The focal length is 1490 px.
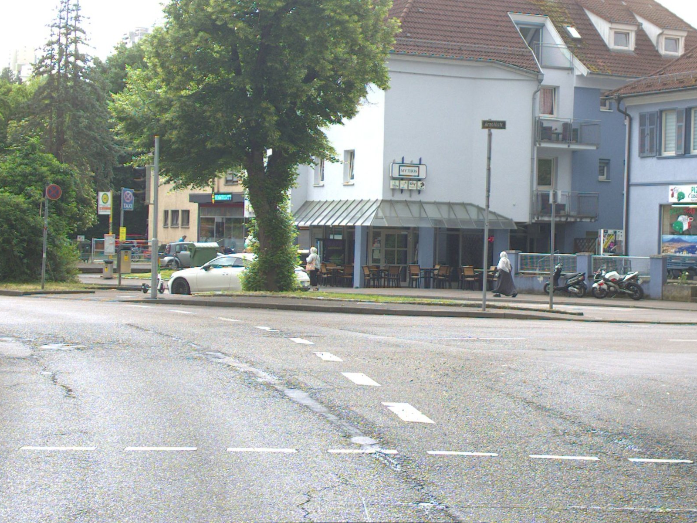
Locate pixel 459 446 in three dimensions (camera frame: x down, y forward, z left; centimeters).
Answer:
(135, 1098, -82)

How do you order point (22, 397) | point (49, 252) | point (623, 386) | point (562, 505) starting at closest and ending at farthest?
1. point (562, 505)
2. point (22, 397)
3. point (623, 386)
4. point (49, 252)

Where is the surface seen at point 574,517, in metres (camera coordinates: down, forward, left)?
(1.41, 8.26, -1.25)

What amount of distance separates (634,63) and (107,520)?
55.4m

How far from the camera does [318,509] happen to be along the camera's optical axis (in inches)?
331

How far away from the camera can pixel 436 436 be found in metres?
11.6

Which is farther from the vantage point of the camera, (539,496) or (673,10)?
(673,10)

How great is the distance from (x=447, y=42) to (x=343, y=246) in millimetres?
10481

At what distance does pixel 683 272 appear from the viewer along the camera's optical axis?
5229 centimetres

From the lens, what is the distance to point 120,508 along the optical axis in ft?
27.3

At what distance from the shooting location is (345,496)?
874 cm

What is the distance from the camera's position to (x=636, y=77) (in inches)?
2366

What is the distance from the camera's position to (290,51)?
36222mm

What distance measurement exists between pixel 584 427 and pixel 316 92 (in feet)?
83.2

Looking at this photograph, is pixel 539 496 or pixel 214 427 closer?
pixel 539 496

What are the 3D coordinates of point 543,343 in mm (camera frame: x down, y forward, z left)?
(1314, 24142, -3158)

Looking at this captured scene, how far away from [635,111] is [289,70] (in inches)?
1094

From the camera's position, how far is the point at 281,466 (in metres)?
9.78

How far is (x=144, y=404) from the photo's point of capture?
43.7ft

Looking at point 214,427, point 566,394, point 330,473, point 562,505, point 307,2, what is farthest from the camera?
point 307,2

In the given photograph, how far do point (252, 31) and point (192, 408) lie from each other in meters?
21.1

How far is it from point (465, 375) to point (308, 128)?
22.5 metres
